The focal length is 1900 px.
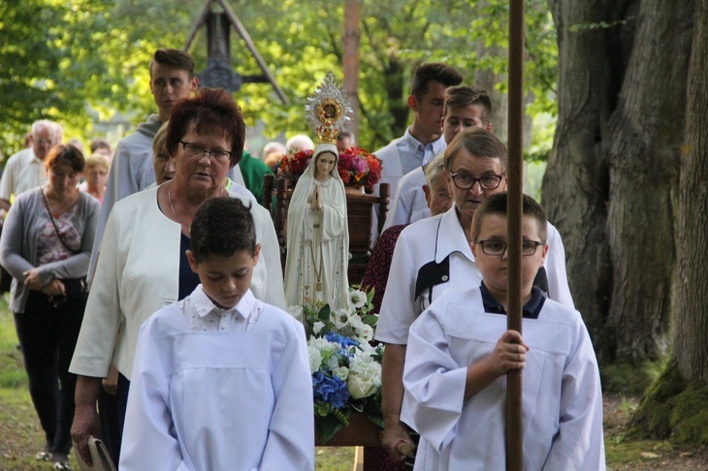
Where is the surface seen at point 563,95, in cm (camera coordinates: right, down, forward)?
(193, -130, 1762)

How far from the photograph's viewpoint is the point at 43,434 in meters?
15.4

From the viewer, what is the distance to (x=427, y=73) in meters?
11.2

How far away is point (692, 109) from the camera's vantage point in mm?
12926

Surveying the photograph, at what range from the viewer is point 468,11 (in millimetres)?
38958

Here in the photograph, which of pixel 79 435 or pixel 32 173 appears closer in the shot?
pixel 79 435

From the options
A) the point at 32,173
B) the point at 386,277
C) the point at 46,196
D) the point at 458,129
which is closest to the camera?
the point at 386,277

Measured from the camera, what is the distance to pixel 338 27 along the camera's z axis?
46890mm

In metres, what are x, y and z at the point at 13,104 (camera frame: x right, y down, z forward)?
(-5.60, -2.16, 31.26)

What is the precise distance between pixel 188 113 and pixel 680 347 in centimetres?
679

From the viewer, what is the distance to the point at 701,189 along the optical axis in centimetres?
1282

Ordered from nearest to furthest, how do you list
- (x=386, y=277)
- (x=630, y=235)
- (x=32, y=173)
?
(x=386, y=277), (x=630, y=235), (x=32, y=173)

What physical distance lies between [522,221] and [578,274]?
37.8 feet

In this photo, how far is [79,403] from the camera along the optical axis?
6905 mm

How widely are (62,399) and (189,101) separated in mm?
5675

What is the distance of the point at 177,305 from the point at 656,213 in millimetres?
10763

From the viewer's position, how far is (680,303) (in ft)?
43.1

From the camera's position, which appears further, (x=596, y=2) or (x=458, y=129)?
(x=596, y=2)

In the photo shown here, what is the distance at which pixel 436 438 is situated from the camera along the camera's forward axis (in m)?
5.99

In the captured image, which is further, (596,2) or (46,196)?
(596,2)

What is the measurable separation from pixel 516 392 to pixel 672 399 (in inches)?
301

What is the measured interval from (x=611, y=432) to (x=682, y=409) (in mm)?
1132

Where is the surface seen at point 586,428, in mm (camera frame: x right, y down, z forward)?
(717, 598, 5881)
